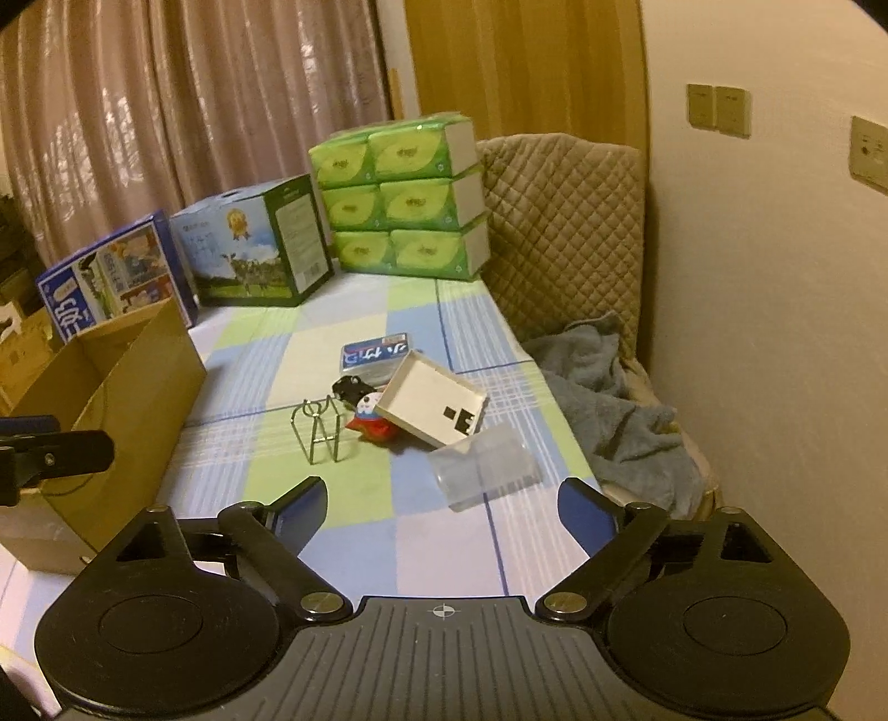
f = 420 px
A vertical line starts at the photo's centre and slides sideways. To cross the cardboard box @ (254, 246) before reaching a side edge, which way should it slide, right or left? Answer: left
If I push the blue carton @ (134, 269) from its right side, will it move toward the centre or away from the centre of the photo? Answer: away from the centre
